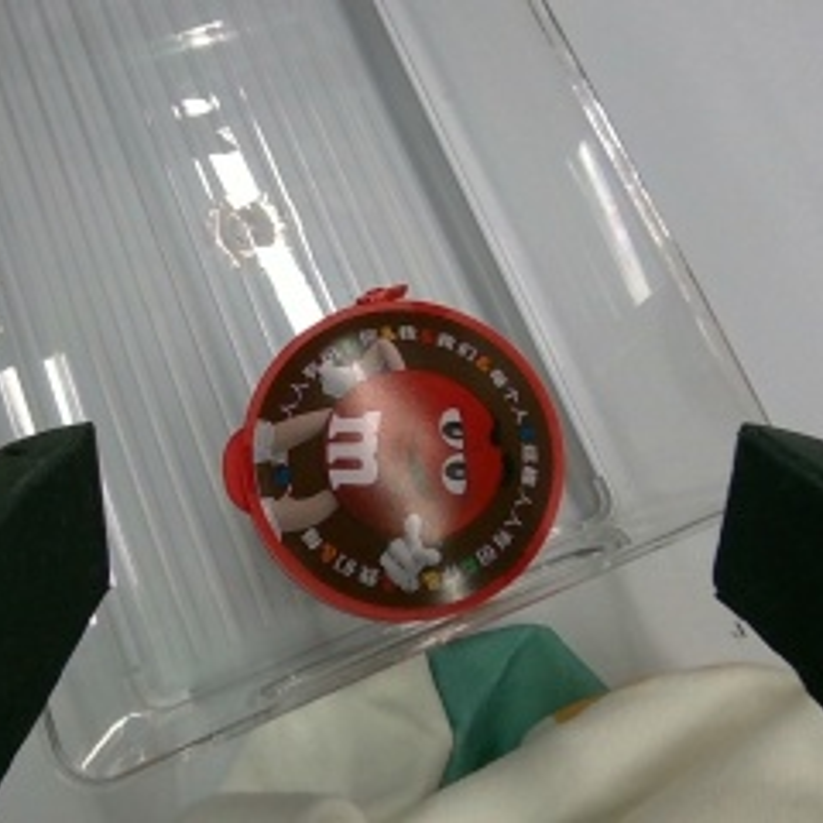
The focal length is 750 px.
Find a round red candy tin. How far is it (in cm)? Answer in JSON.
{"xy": [392, 454], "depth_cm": 14.3}
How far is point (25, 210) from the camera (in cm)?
23.3
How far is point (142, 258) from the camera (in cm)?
23.2
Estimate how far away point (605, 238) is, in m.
0.25
